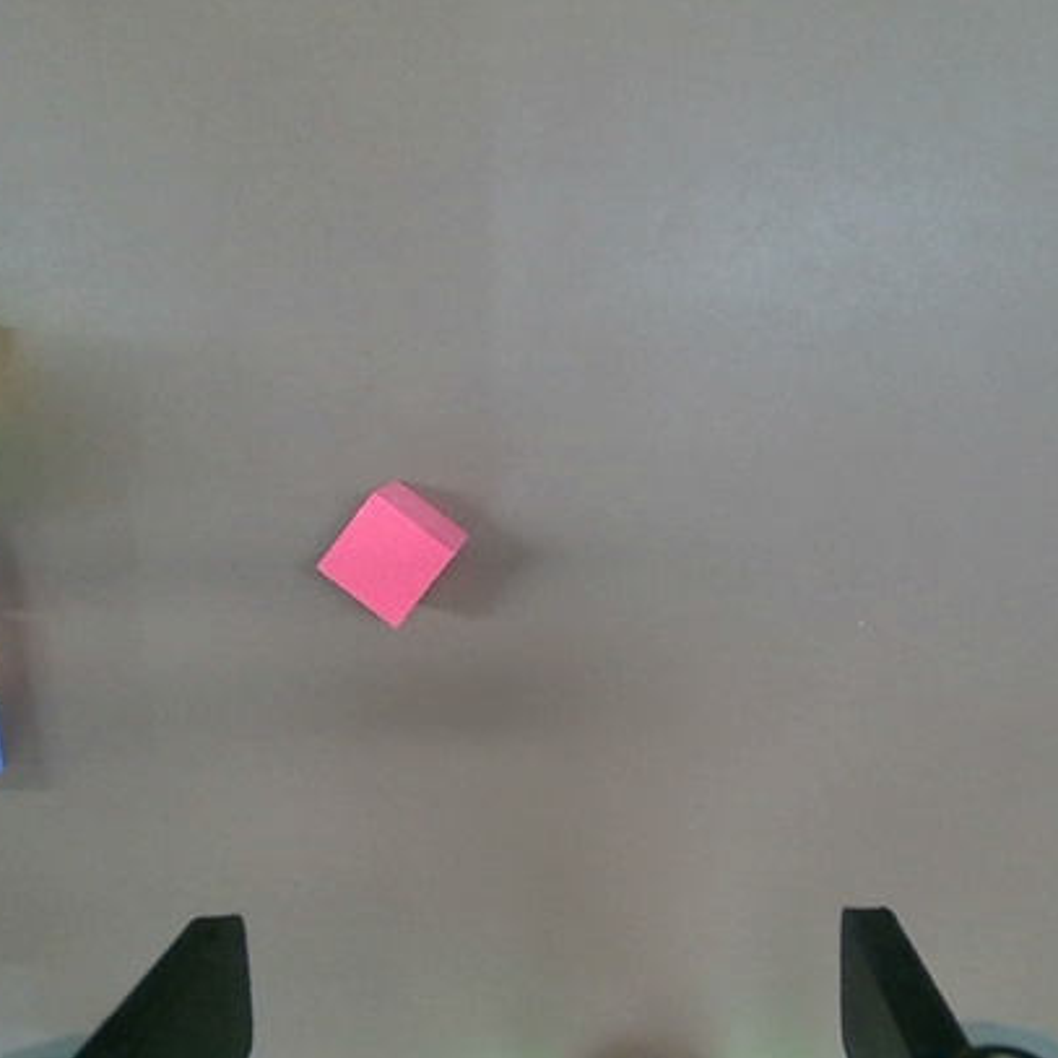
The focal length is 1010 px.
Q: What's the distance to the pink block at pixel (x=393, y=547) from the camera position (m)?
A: 0.598 m.
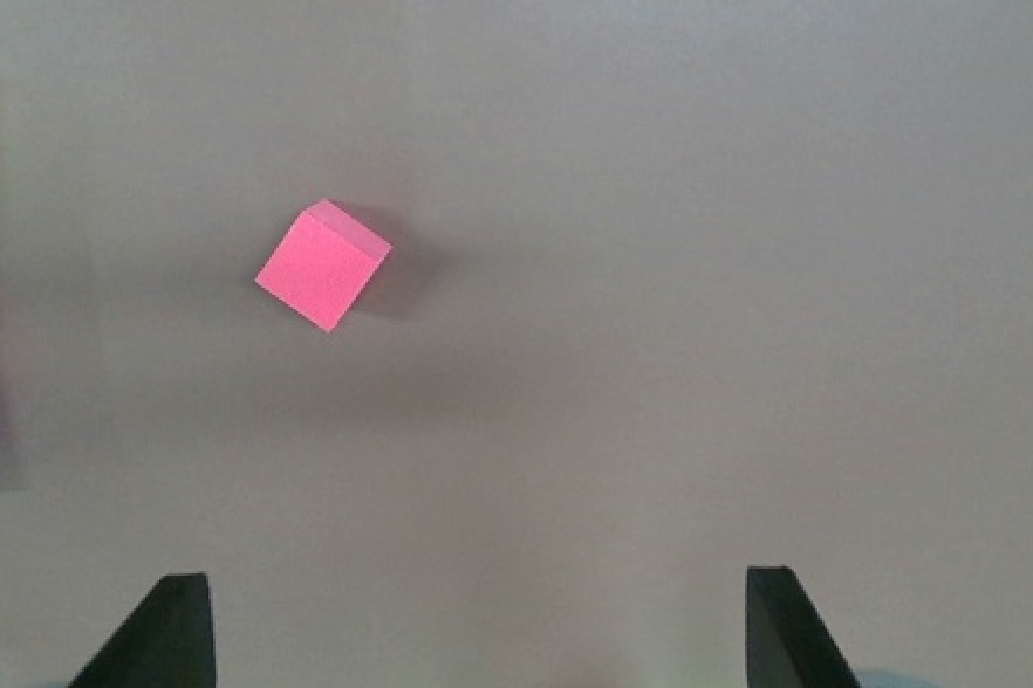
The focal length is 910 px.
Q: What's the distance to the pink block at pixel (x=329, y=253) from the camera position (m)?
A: 0.597 m.
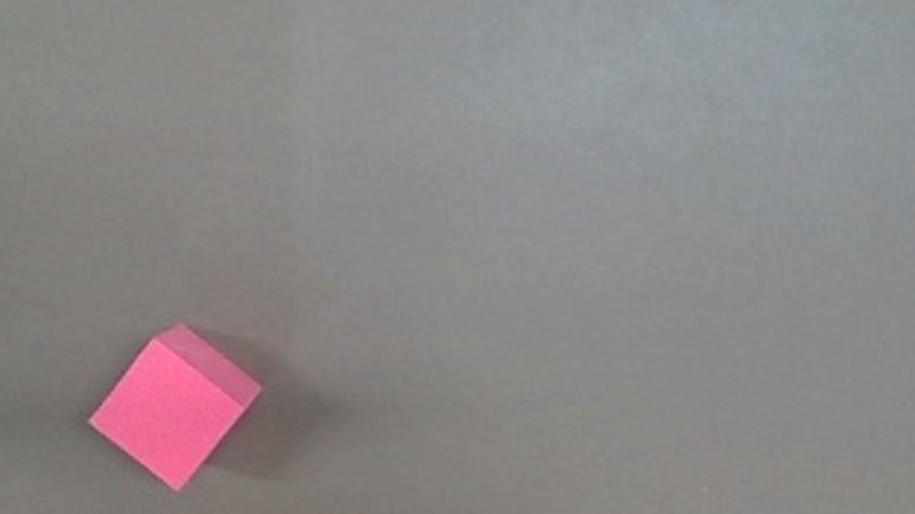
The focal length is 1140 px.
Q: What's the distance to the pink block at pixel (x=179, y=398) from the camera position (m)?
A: 0.596 m.
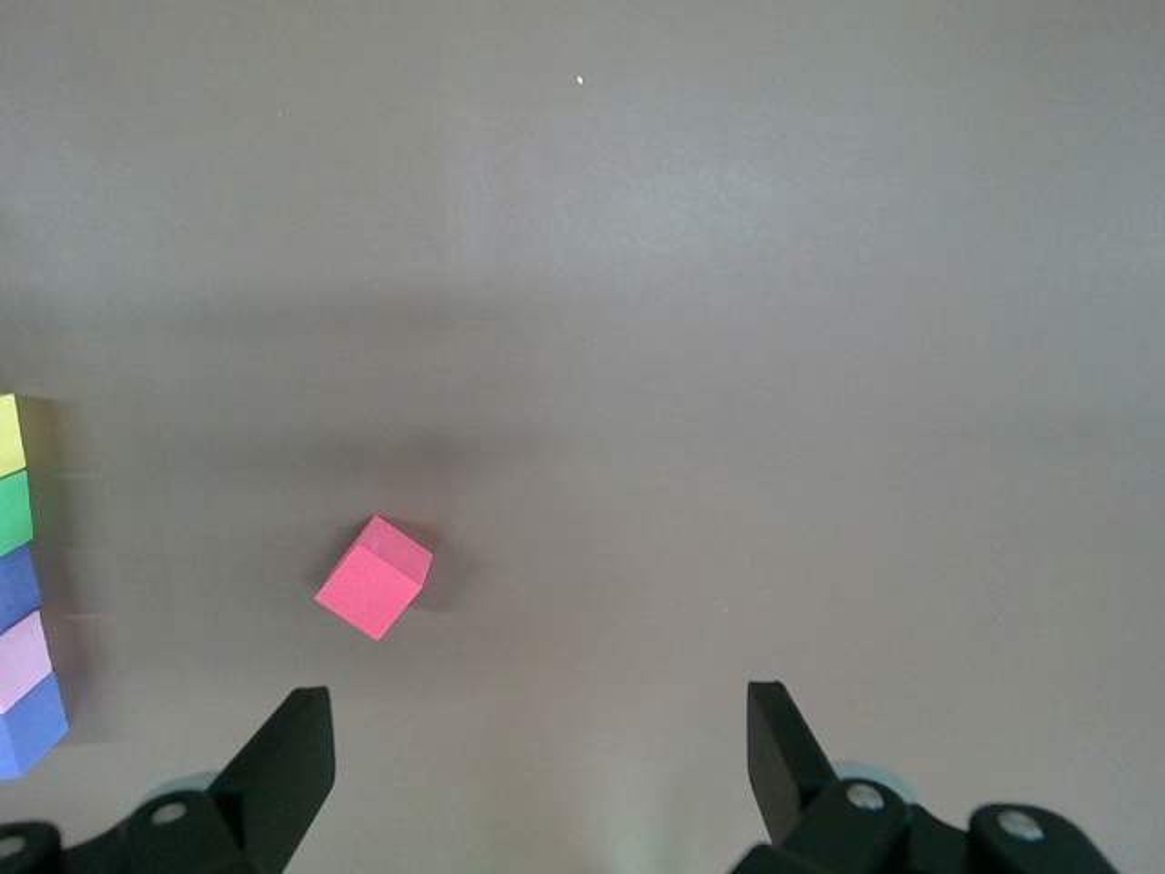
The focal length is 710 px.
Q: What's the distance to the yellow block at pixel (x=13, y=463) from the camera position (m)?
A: 0.551 m.
